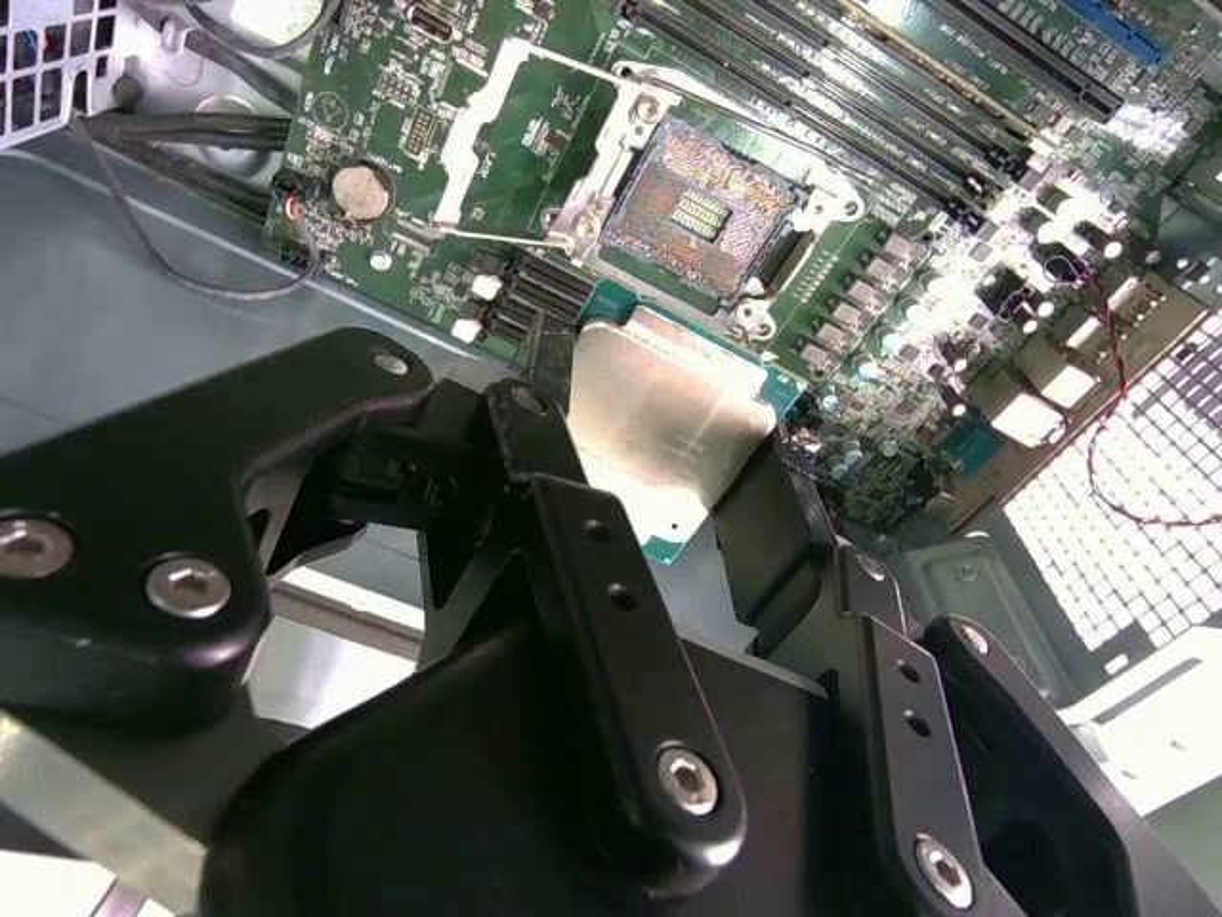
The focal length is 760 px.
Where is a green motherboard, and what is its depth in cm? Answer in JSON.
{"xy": [892, 199], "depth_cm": 27.3}
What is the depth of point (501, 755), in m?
0.067
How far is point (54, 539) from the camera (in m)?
0.061
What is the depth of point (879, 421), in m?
0.330
